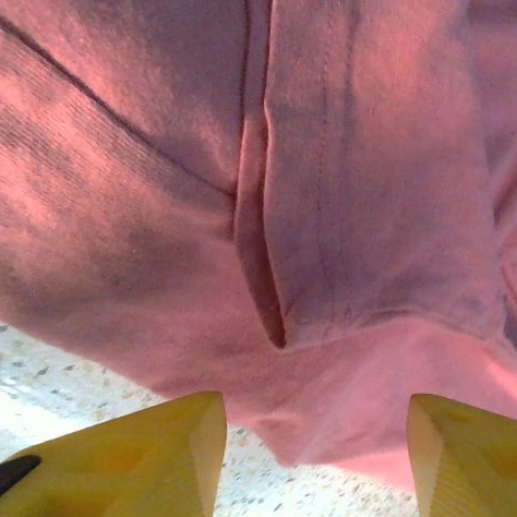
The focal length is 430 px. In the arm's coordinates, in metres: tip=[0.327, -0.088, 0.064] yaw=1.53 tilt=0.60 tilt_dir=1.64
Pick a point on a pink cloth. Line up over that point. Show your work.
Pink cloth: pixel (321, 212)
Where the gripper would land: (235, 329)
Error right in the image: about 0.023 m
Error up in the image: about 0.035 m
Image right, in the arm's axes = (cos(yaw), sin(yaw)) = (cos(1.53), sin(1.53)) = (0.041, 0.999)
Image up, in the arm's axes = (-sin(yaw), cos(yaw)) = (-0.999, 0.041)
Move = error right * image right + error up * image up = 0.023 * (0.041, 0.999) + 0.035 * (-0.999, 0.041) = (-0.034, 0.024) m
New position = tip + move = (0.327, -0.088) + (-0.034, 0.024) = (0.293, -0.064) m
Distance to move = sqrt((-0.034)^2 + 0.024^2) = 0.042 m
Already lined up (within 0.02 m)? 0.042 >= 0.02, so no
